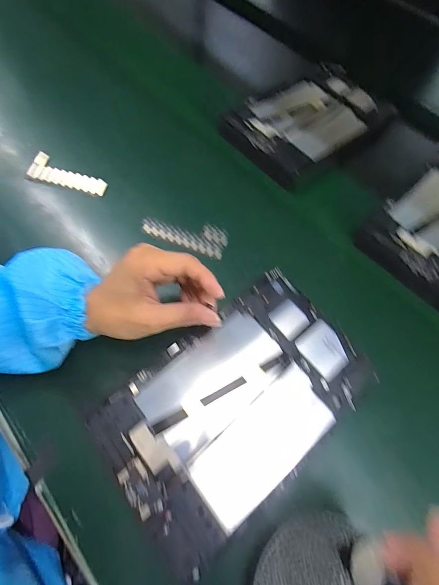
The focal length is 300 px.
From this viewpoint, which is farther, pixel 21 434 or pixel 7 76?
pixel 7 76

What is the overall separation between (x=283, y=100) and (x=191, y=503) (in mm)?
525

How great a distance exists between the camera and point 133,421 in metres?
0.266

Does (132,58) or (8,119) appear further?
(8,119)

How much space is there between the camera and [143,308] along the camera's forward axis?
0.789ft

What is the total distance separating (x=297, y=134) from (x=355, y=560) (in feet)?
1.546

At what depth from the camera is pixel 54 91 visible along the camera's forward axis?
0.829 m

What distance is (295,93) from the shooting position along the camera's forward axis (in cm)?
46.6

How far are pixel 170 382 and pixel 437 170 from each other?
0.446 metres

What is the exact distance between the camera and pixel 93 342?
0.294 m

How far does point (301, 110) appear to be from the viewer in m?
0.436

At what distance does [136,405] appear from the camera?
271mm

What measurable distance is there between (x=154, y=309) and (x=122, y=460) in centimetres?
13.1

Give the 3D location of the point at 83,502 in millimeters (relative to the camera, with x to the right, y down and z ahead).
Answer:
(-112, 172, 248)

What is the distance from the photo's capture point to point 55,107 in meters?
0.864

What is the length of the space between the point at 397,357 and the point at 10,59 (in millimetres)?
1016

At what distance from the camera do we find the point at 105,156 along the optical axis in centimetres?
101.6

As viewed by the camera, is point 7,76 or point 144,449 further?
point 7,76

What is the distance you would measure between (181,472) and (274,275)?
0.206 metres

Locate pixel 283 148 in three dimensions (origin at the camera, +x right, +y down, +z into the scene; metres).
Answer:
(0.086, -0.195, 0.410)

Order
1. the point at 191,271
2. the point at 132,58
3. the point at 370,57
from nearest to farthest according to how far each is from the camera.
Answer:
the point at 191,271 < the point at 132,58 < the point at 370,57

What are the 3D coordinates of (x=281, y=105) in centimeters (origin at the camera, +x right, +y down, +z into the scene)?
(9.5, -28.5, 46.1)

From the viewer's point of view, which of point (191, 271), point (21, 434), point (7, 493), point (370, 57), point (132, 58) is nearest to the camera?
point (191, 271)
